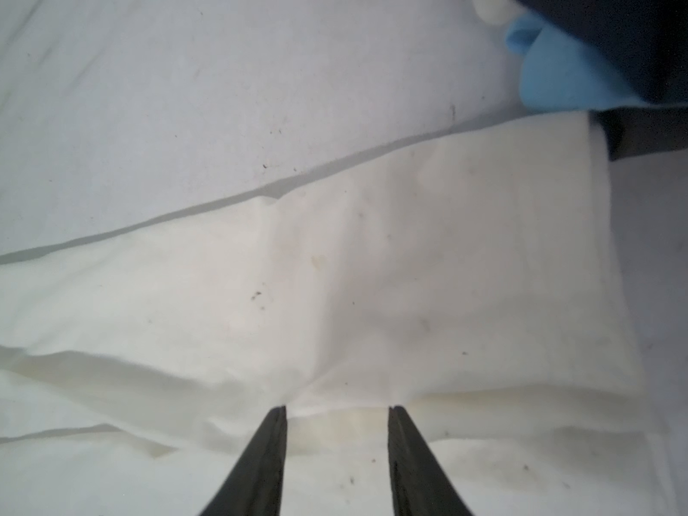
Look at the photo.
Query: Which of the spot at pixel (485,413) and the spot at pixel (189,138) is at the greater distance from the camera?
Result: The spot at pixel (189,138) is farther.
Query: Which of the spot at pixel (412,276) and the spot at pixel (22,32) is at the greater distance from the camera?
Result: The spot at pixel (22,32) is farther.
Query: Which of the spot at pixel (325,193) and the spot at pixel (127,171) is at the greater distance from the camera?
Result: The spot at pixel (127,171) is farther.
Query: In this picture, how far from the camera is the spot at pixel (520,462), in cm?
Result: The depth is 12.1 centimetres.
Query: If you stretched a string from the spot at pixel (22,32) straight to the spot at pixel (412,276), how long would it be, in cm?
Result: About 32.7 centimetres apart.
